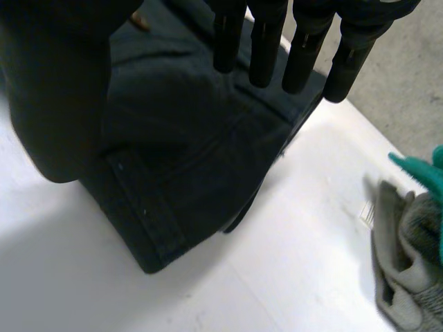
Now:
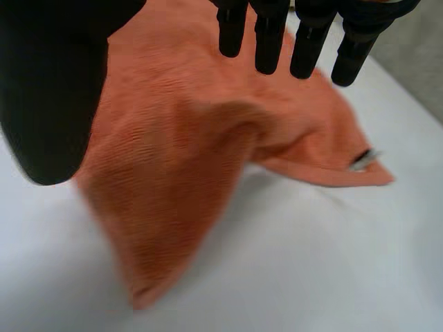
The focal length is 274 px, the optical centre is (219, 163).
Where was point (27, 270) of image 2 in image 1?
out of view
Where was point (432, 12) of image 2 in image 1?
out of view
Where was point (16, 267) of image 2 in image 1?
out of view
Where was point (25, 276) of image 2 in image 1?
out of view
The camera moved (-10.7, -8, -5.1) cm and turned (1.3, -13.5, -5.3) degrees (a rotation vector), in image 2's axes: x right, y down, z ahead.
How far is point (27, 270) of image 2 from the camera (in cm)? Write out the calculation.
Same point in image 1: out of view, so can't triangulate
Depth by eye: about 12.8 cm
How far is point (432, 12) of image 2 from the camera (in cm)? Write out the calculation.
Same point in image 1: out of view, so can't triangulate
Depth by eye: about 56.4 cm
